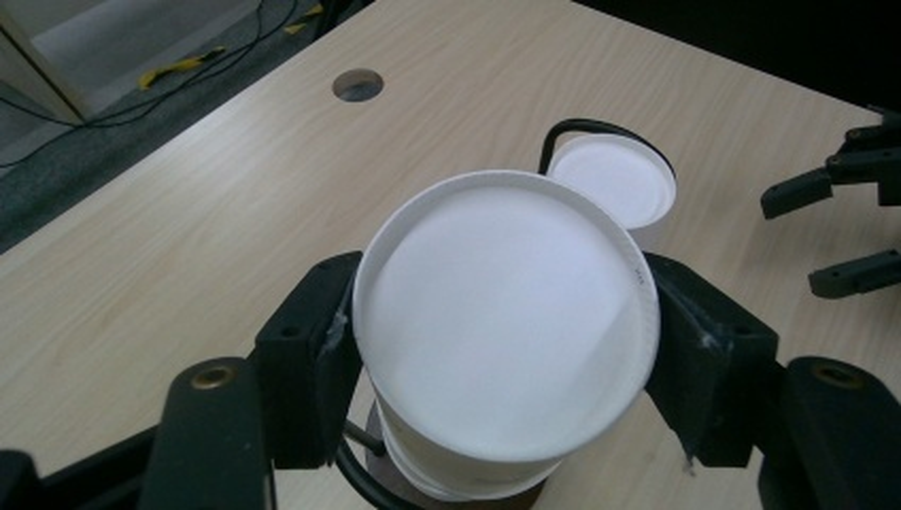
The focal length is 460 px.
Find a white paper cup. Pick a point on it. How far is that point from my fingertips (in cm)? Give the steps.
Where the fingertips would meet: at (490, 285), depth ≈ 11.4 cm
White paper cup: at (508, 313), depth ≈ 8.4 cm
Ahead = object depth − fingertip depth = 8.4 − 11.4 = -3.0 cm
Right of the fingertips ≈ 0.1 cm
Down from the fingertips ≈ 0.3 cm
Total distance = √(ahead² + right² + down²) = √((-3.0)² + 0.1² + 0.3²) = 3.0 cm
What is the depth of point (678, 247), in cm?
34.4
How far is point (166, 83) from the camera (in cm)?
139.8
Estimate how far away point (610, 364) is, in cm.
8.0
